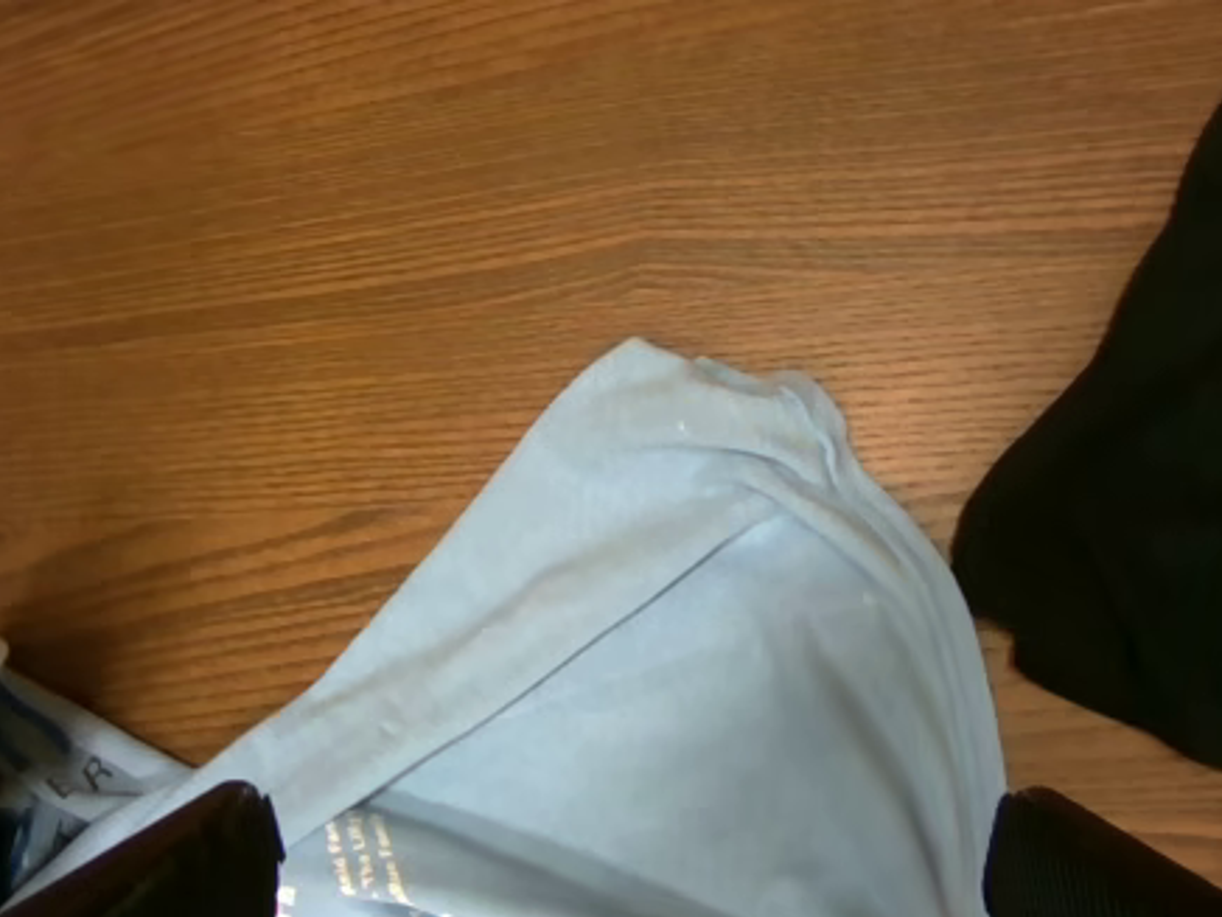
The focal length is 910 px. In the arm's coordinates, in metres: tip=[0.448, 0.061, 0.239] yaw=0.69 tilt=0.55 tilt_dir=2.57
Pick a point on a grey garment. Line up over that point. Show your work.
Grey garment: pixel (643, 733)
Where the gripper would land: (756, 657)
Error right in the image ≈ -0.043 m
Error up in the image ≈ -0.028 m
Image right, in the arm's axes = (cos(yaw), sin(yaw)) = (cos(0.69), sin(0.69)) = (0.771, 0.637)
Image up, in the arm's axes = (-sin(yaw), cos(yaw)) = (-0.637, 0.771)
Move = error right · image right + error up · image up = -0.043 · (0.771, 0.637) + (-0.028) · (-0.637, 0.771) = (-0.015, -0.049) m
Target = tip + move = (0.448, 0.061) + (-0.015, -0.049) = (0.433, 0.012) m
Length of the move = √((-0.015)² + (-0.049)²) = 0.051 m
Lined up before the move (within 0.02 m)? 0.051 ≥ 0.02, so no
